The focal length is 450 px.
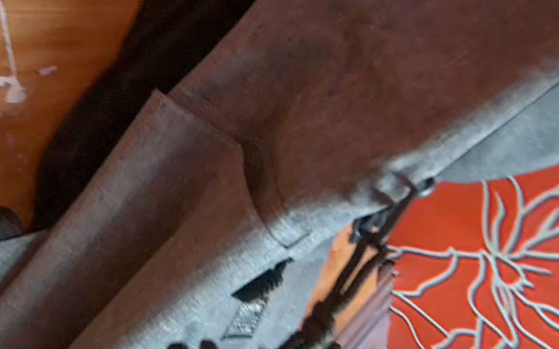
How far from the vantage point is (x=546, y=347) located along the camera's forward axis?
2.449 ft

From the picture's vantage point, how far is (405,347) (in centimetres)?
85.9

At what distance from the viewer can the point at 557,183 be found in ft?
2.241

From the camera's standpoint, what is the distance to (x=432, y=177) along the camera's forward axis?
204 mm

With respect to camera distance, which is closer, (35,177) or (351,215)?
(351,215)

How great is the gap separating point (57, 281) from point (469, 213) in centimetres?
66.6

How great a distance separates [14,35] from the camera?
195 mm

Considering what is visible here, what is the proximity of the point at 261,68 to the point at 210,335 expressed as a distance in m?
0.178

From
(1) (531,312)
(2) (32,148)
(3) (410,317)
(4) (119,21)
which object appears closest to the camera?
(2) (32,148)

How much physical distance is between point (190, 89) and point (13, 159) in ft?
0.329

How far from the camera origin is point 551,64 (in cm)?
17.7

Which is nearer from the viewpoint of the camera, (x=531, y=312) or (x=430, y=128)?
(x=430, y=128)

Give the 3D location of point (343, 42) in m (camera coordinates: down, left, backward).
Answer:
(-0.053, -0.026, -0.197)

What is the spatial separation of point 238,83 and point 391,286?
700 mm

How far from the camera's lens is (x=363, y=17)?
0.195 metres

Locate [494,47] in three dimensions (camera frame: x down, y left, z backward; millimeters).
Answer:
(-45, -77, -183)

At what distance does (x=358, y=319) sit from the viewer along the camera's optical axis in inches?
28.26

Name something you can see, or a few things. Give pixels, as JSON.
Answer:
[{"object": "thin zip cord", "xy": [371, 230]}]
